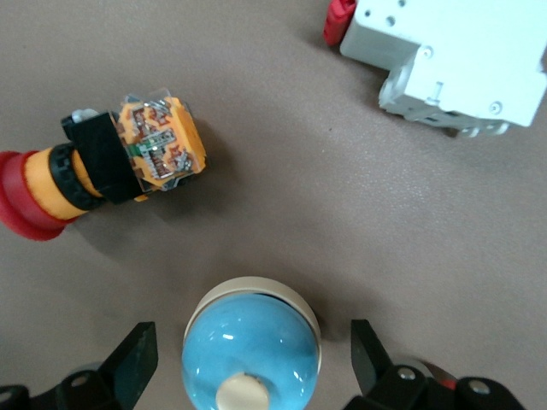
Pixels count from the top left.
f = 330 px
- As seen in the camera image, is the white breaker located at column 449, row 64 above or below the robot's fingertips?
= above
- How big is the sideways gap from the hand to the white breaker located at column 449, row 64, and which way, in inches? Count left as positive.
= -2.6
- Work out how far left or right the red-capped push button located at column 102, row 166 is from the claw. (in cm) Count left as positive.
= +5.3
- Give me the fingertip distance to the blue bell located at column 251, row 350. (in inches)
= 1.6
